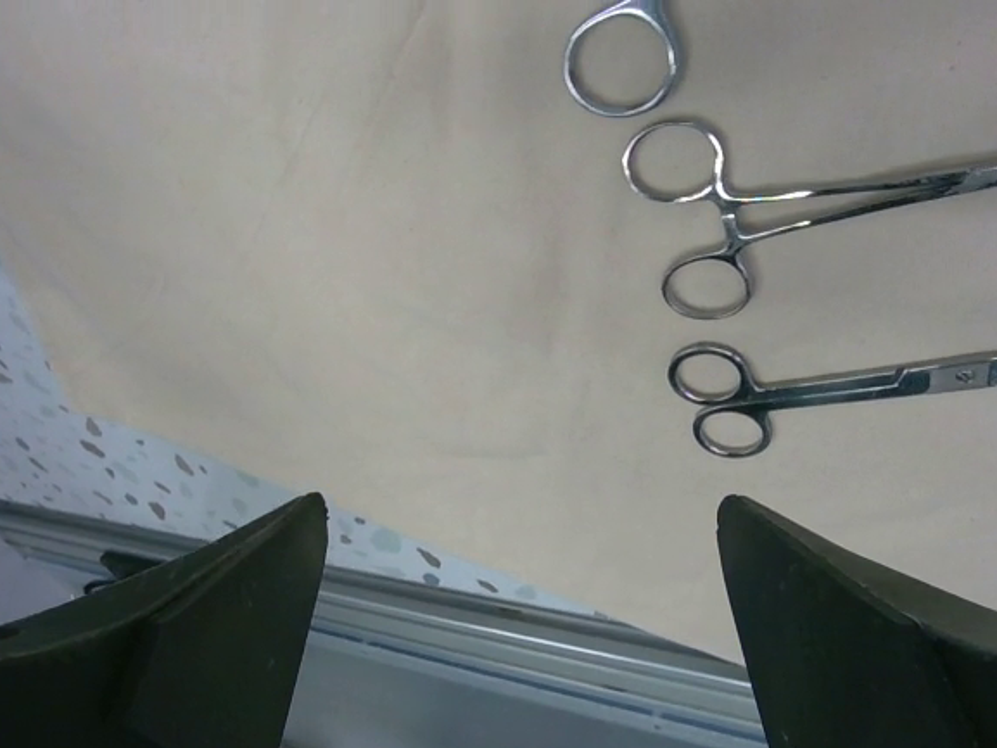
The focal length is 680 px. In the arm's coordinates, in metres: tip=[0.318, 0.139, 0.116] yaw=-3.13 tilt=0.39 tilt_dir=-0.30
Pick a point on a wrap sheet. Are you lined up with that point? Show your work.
Wrap sheet: pixel (330, 246)
Going straight down, the gripper lands at: (640, 277)
Offset right in the image ≈ -0.119 m
Offset up in the image ≈ -0.013 m (as if seen from straight overhead; perspective puts the point's pixel above the landing spot)
Image right, in the arm's axes = (cos(yaw), sin(yaw)) = (cos(-3.13), sin(-3.13)) = (-1.000, -0.012)
Image up, in the arm's axes = (-sin(yaw), cos(yaw)) = (0.012, -1.000)
Move = offset right × image right + offset up × image up = -0.119 × (-1.000, -0.012) + (-0.013) × (0.012, -1.000) = (0.119, 0.014) m
Target = tip + move = (0.318, 0.139) + (0.119, 0.014) = (0.437, 0.153) m
Distance to move = √(0.119² + 0.014²) = 0.120 m
Lined up (within 0.02 m)? 0.120 ≥ 0.02, so no
